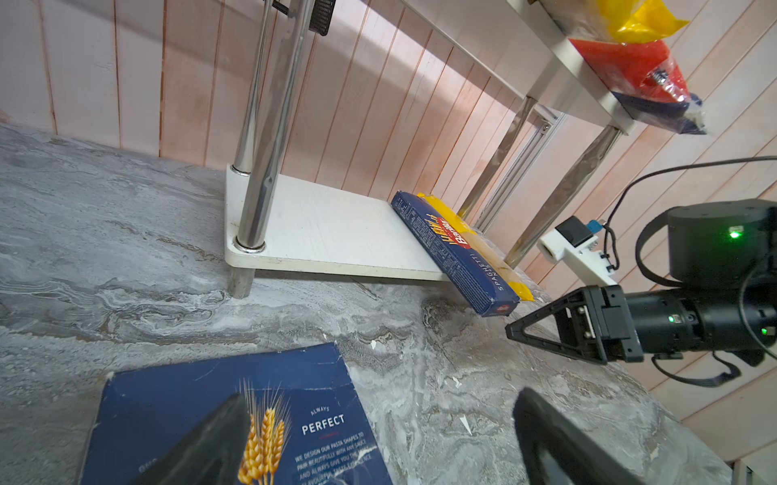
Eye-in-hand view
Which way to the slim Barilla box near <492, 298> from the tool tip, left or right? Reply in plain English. From the hand's current position, the slim Barilla box near <492, 298> is to the right.
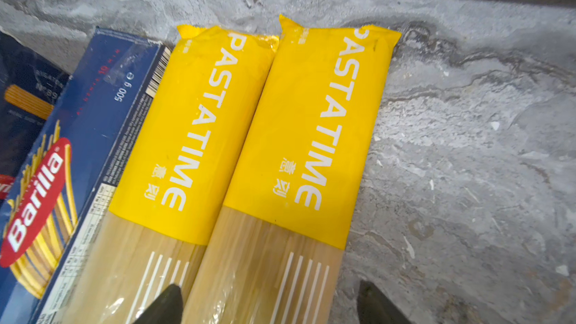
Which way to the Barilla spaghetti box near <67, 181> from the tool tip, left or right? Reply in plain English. From the hand's current position, the Barilla spaghetti box near <67, 181> is to the left.
